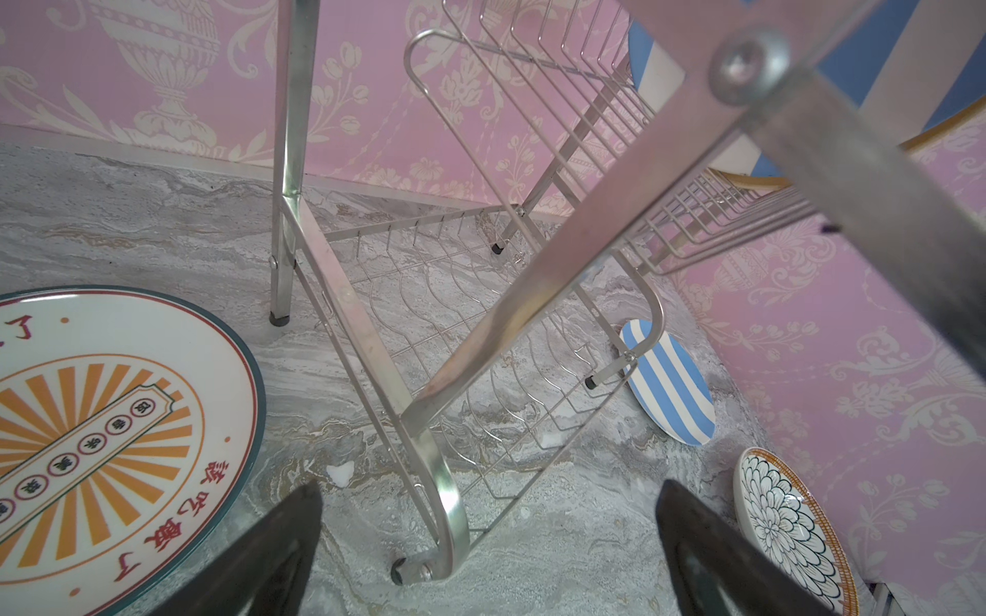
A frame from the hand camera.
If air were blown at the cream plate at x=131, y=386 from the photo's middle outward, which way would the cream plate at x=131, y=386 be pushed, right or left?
Left
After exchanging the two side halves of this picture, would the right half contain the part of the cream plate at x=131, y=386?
Yes
